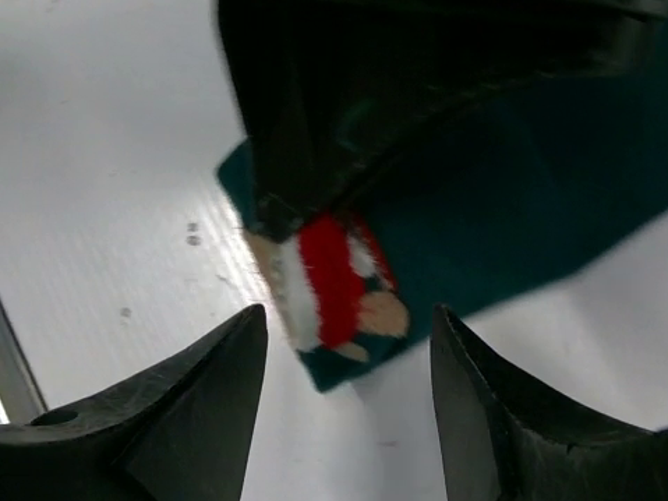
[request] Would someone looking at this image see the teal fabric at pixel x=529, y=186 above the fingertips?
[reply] Yes.
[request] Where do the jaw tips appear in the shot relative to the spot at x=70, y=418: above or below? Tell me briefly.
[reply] In the shot, the jaw tips are above the spot at x=70, y=418.
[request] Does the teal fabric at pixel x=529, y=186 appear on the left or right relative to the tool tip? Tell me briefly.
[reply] Easy: right.
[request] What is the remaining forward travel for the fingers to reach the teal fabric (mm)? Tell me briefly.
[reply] 59 mm in the pointing direction.
